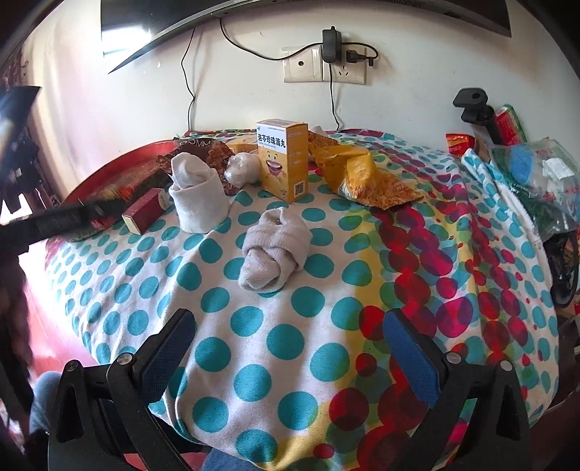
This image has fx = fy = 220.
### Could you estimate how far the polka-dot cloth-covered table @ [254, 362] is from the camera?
About 0.125 m.

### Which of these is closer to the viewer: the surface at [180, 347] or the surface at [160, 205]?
The surface at [180, 347] is nearer the lens.

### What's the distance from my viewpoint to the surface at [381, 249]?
Close to 0.182 m.

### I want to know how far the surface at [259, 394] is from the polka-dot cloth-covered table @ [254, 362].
I'd say 0.021 m.

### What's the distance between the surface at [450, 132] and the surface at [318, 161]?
About 0.367 m.

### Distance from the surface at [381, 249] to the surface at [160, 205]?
Around 0.262 m, point to point.

